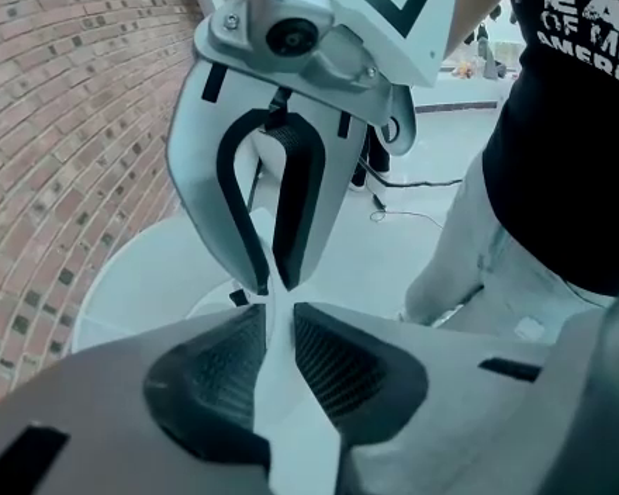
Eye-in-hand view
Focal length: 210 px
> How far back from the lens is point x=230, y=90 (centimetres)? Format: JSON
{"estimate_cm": 8.2}
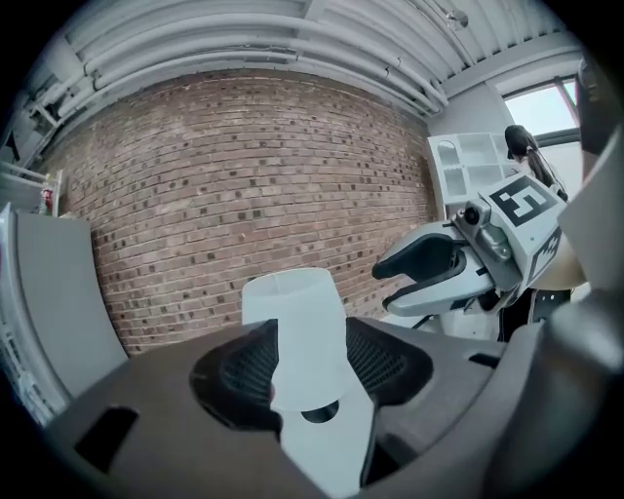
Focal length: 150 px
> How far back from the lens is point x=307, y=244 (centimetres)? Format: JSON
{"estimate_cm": 86.3}
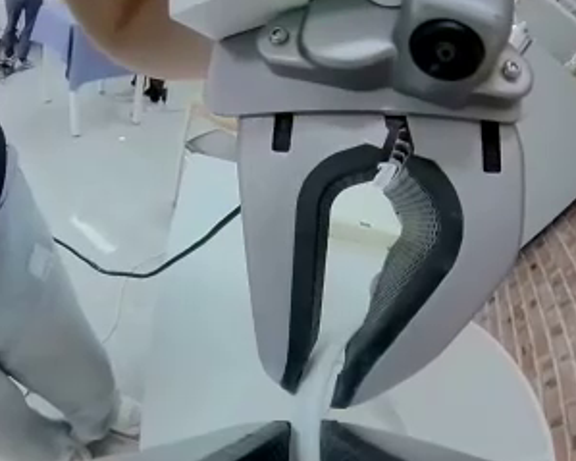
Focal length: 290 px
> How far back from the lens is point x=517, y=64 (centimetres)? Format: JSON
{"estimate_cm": 9.3}
